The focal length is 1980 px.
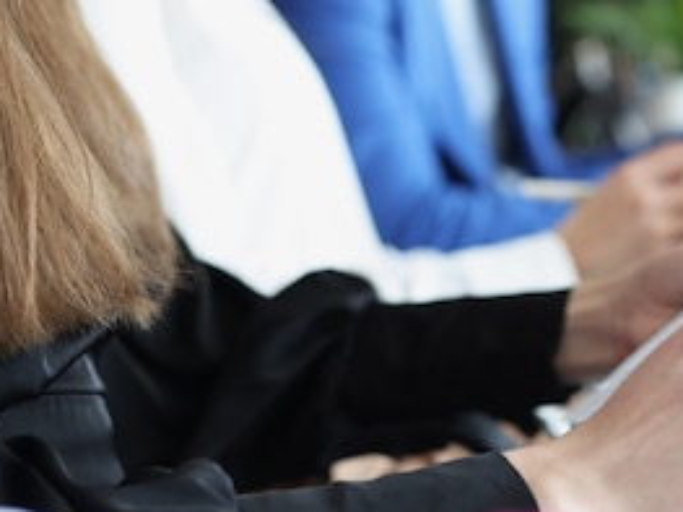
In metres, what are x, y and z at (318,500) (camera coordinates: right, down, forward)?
(-0.01, 0.11, 0.89)

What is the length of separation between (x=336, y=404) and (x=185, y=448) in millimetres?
110

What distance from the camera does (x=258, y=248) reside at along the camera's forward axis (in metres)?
1.43

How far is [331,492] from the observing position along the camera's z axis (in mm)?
894

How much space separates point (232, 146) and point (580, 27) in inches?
64.3

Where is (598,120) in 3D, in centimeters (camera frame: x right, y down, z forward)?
(40, -21, 309)

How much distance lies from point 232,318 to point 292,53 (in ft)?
1.09

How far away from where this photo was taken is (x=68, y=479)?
88 cm

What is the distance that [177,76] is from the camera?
4.89 feet

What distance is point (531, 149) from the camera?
2.75 m

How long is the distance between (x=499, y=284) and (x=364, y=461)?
361 mm

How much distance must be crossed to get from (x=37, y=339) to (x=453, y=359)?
0.38m

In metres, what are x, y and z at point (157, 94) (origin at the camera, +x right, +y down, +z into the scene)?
(-0.13, -0.11, 1.37)

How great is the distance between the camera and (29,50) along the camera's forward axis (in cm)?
107

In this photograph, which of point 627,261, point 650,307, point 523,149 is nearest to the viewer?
point 650,307

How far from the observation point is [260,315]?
134 cm

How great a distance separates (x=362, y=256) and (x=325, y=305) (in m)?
0.27

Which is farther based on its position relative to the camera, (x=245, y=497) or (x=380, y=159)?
(x=380, y=159)

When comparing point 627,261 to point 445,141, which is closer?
point 627,261

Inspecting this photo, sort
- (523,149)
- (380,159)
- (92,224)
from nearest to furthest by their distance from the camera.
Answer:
1. (92,224)
2. (380,159)
3. (523,149)

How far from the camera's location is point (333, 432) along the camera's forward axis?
1.34 meters

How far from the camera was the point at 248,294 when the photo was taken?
135cm

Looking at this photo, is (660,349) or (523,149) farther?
(523,149)
